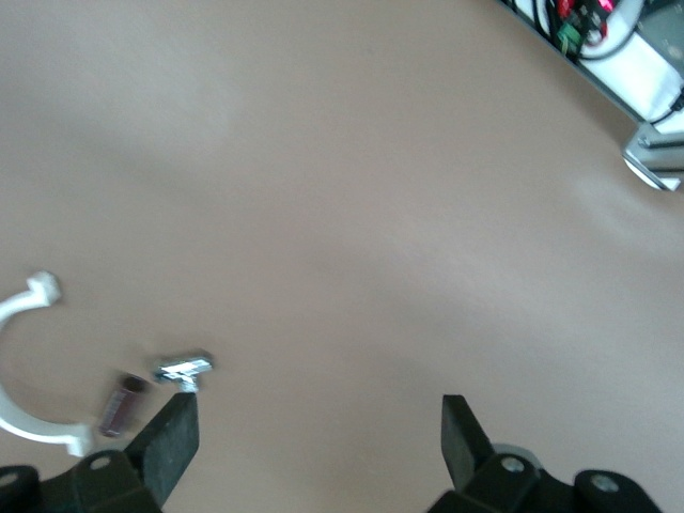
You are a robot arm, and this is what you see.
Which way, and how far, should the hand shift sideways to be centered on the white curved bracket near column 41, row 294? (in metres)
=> 0.296 m to the left
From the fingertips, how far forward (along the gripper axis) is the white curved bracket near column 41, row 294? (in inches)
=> around 9.8 in
